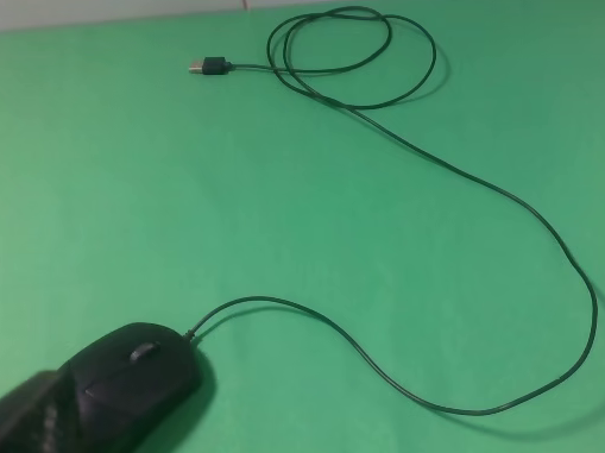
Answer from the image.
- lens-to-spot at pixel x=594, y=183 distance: 48.1 centimeters
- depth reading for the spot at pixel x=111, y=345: 40.6 centimeters
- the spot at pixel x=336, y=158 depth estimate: 52.7 centimeters
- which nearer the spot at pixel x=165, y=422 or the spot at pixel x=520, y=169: the spot at pixel x=165, y=422
